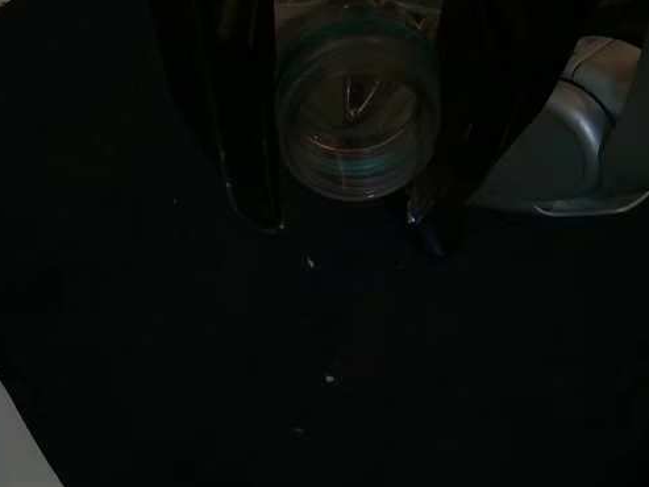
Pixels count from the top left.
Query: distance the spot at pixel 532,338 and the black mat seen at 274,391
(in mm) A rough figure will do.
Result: 328
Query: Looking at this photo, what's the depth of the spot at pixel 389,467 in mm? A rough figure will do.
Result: 637
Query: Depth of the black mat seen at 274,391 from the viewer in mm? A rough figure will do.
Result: 647
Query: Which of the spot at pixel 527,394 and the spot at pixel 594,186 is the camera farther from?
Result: spot at pixel 527,394
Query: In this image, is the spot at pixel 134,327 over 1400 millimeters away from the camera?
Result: No.
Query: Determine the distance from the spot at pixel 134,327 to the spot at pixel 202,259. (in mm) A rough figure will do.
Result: 115
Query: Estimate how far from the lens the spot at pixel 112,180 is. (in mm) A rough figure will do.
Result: 655
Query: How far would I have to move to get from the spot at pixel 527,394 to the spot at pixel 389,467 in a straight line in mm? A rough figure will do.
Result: 193
